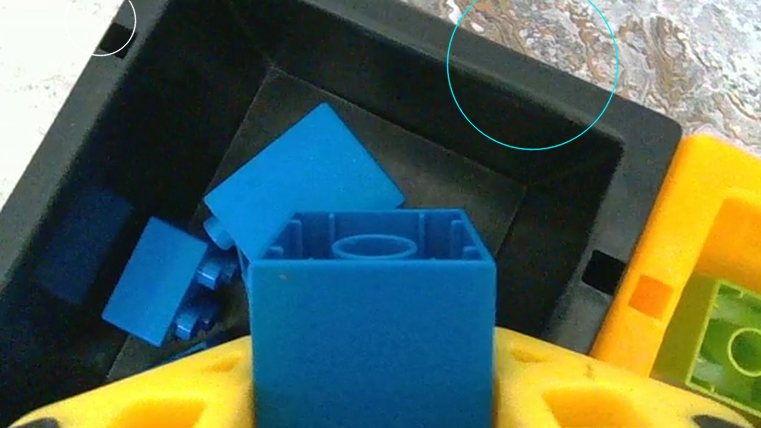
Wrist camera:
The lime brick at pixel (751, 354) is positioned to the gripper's right.
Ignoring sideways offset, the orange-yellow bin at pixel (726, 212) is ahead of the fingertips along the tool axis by 0.03 meters.
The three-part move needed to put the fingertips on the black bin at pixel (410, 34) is 0.01 meters right, 0.04 meters up and 0.05 meters forward.
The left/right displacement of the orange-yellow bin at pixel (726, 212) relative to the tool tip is 0.08 meters right.
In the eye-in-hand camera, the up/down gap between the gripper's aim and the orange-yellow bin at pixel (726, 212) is 0.01 meters up.
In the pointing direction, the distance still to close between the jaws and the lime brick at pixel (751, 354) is 0.05 meters.
